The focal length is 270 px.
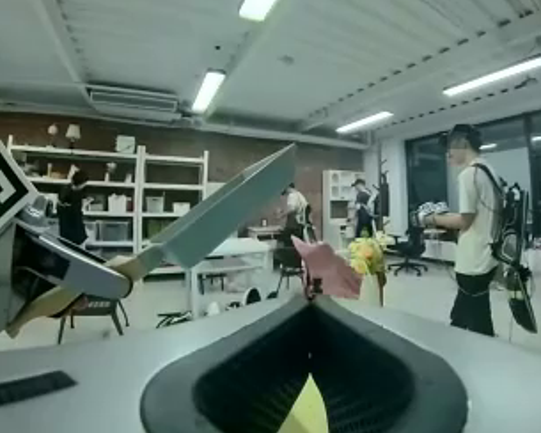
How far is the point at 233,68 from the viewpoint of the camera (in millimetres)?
2689

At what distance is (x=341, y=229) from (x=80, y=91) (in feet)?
17.296

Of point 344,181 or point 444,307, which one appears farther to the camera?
point 344,181

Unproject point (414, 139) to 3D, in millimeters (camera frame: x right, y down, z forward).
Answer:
(3013, -1562, 4955)

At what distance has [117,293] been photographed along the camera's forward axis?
0.847 feet

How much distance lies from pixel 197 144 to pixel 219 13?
285.0 cm

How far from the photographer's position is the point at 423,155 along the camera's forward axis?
4.844m

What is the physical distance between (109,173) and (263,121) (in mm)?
2901

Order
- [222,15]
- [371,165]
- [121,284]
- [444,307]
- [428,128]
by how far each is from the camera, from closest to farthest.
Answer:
[121,284], [222,15], [444,307], [428,128], [371,165]

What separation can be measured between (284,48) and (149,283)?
367.5cm

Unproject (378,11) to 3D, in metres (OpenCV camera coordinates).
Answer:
(0.915, -1.775, 1.786)

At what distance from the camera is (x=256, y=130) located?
467.1 cm

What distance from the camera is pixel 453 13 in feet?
5.279

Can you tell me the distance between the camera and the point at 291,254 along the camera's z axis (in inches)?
130.16

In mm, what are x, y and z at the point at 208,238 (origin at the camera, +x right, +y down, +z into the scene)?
(-60, 22, 262)

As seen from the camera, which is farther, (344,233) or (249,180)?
(344,233)

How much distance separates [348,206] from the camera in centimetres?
562.2

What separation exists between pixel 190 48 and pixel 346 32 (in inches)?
67.76

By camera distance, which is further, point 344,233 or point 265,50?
point 344,233

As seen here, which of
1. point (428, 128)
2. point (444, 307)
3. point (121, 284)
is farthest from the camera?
point (428, 128)

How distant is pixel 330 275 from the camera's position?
248.4 centimetres

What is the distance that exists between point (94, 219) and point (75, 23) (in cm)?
272.8

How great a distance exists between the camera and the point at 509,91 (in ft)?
9.506
